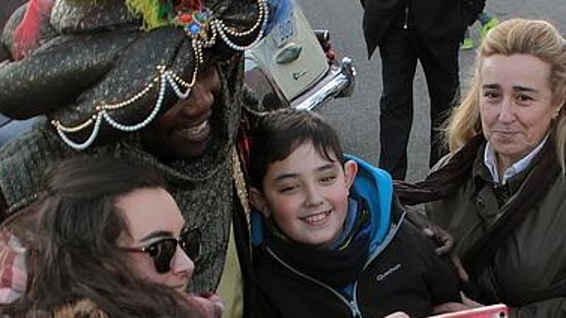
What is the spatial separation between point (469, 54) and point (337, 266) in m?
5.98

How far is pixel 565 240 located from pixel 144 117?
3.39 feet

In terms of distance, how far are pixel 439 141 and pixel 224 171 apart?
3380mm

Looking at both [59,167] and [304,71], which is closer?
[59,167]

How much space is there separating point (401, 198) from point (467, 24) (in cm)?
284

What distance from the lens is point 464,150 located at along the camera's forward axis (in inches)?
97.8

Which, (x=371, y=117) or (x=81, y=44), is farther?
(x=371, y=117)

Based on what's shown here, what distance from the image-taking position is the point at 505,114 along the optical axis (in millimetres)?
2281

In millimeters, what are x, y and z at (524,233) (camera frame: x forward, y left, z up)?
(2204, -551, -169)

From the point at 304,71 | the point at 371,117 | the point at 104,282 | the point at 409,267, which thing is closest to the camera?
the point at 104,282

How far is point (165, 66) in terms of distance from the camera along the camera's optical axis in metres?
1.65

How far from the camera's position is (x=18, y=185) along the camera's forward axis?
1797 mm

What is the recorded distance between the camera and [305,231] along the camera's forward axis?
6.69 feet

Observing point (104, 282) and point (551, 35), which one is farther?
point (551, 35)

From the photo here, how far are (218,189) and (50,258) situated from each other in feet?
2.00

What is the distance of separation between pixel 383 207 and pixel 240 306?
0.38m

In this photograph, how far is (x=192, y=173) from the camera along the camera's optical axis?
1905 millimetres

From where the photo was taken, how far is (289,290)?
6.85 ft

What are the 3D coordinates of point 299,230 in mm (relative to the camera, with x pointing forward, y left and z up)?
(2043, -35, -152)

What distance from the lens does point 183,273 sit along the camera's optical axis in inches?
59.9

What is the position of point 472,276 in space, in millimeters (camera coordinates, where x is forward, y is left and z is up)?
(2314, -454, -283)

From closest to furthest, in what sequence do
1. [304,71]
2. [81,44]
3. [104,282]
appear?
[104,282] → [81,44] → [304,71]

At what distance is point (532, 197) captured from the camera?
219 centimetres
